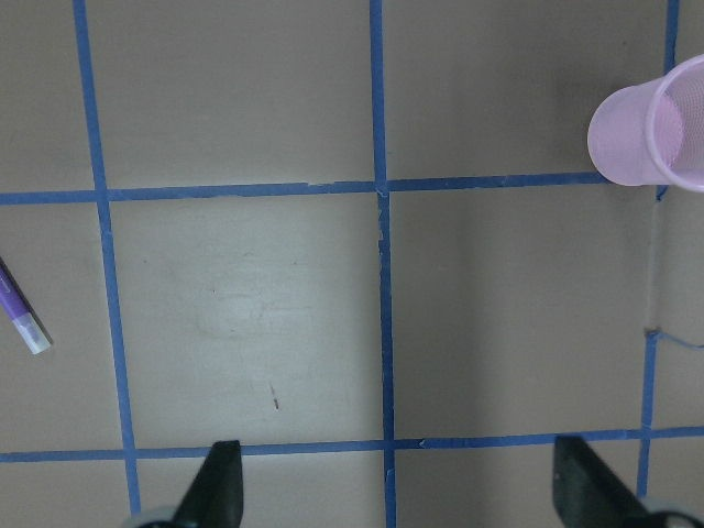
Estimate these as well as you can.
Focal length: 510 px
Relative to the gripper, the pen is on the left.
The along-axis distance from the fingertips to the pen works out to 281 millimetres.
